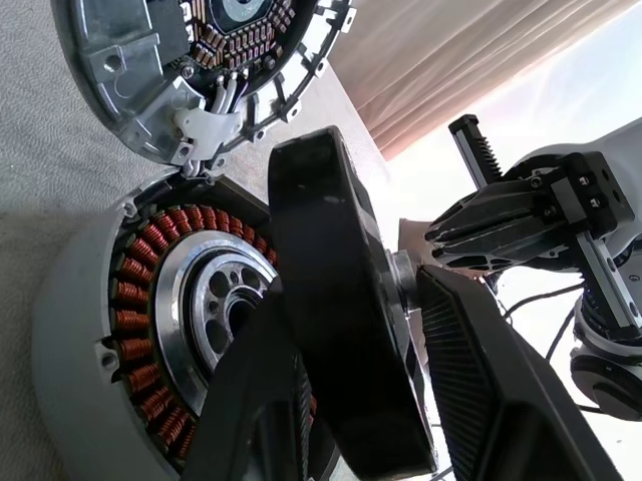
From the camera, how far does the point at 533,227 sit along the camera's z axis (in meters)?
0.150

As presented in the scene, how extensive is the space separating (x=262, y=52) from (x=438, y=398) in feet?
0.329

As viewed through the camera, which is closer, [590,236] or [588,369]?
[590,236]

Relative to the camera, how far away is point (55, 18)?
6.3 cm

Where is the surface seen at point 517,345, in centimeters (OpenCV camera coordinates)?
(3.1, 1.7, 6.3)

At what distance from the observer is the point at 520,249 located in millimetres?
148

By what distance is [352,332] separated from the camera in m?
0.064

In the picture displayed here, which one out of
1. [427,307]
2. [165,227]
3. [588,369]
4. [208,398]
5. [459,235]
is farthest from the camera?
[588,369]

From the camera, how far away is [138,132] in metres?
0.087

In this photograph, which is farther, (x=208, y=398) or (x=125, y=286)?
(x=125, y=286)

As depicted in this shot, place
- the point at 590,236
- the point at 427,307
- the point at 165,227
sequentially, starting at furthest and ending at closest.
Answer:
the point at 590,236 > the point at 165,227 > the point at 427,307

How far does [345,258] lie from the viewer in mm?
65

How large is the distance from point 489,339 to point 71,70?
3.40 inches

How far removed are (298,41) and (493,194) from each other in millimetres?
90

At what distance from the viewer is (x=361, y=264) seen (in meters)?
0.064

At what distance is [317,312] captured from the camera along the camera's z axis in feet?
0.212

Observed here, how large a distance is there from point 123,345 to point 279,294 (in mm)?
36

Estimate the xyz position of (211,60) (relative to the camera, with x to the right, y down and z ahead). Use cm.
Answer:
(-2.7, -4.5, 9.7)

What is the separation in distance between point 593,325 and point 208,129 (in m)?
0.289

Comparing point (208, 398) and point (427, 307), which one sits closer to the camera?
point (208, 398)

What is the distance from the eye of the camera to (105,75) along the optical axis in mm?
72

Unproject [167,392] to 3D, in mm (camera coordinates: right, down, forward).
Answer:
(-35, 34, 89)

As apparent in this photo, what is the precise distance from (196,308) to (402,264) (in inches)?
2.18
